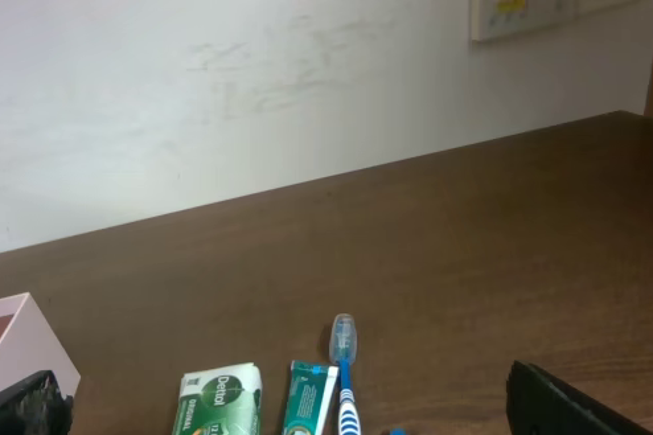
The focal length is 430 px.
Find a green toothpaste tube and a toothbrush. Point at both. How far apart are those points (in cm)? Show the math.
Green toothpaste tube: at (311, 388), depth ≈ 29.0 cm
Toothbrush: at (343, 341), depth ≈ 31.0 cm
Gap in the image plane ≈ 3.6 cm
Depth gap = 31.0 - 29.0 = 2.0 cm
Straight-line distance = √(gap in the image plane² + depth gap²) = √(3.6² + 2.0²) = 4.1 cm
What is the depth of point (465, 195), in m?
0.50
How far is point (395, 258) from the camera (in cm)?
41.9
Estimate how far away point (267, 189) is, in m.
0.63
